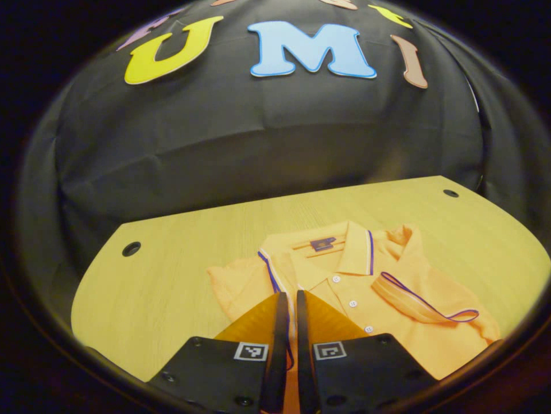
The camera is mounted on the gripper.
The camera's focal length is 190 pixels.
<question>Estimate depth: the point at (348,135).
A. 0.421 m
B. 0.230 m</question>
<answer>A. 0.421 m</answer>
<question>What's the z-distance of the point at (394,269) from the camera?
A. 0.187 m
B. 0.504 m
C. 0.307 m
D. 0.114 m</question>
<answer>A. 0.187 m</answer>
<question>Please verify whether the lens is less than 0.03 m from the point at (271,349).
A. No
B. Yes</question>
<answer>A. No</answer>
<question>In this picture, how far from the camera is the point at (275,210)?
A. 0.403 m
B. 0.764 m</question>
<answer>A. 0.403 m</answer>
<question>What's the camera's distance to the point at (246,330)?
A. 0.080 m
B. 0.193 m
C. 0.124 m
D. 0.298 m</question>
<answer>A. 0.080 m</answer>
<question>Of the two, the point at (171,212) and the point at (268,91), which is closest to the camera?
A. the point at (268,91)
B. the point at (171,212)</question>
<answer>A. the point at (268,91)</answer>
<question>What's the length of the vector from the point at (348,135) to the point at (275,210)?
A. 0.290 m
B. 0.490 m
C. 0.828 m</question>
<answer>A. 0.290 m</answer>
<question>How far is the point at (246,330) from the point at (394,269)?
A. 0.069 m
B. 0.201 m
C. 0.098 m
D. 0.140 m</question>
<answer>B. 0.201 m</answer>
